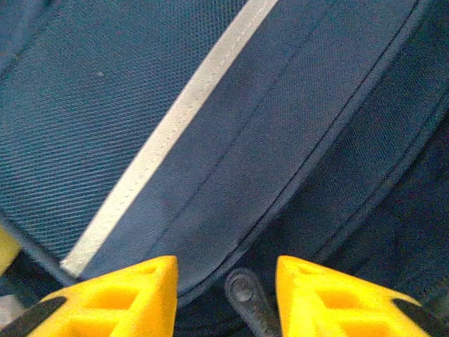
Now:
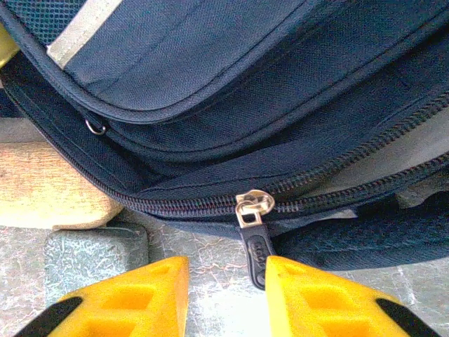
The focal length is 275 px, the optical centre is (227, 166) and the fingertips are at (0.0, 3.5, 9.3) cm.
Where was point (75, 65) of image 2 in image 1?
[88, 273]
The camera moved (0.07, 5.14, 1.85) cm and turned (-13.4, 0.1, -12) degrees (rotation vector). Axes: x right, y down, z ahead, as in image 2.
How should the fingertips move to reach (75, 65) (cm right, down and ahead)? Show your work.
Same point in image 1: (88, 273)
Lens distortion: small
Corrected for the turn = (88, 273) rotated by (13.4, -0.1, 12) degrees = (82, 175)
Parallax in y = 175 - 65 = 110 px
Pixels from centre = 175 - 166 = 9 px
Depth = (focal length * move down - pixels from centre * move ahead) / parallax = (275 * 5.14 - 9 * 1.85) / 110 = (1413.5 - 16.65) / 110 = 1396.85 / 110 = 12.7 cm
Right of the camera = (x - centre x) * depth / focal length = (75 - 227) * 12.7 / 275 = -7.0 cm
Down from the camera = (y - centre y) * depth / focal length = (65 - 166) * 12.7 / 275 = -4.7 cm
From the fingertips = (right, down, depth) - fingertips = (-7.0, -4.7, 12.7) - (0.0, 3.5, 9.3) = (-7.0, -8.2, 3.4) cm
Would the fingertips close on that exact spot? no
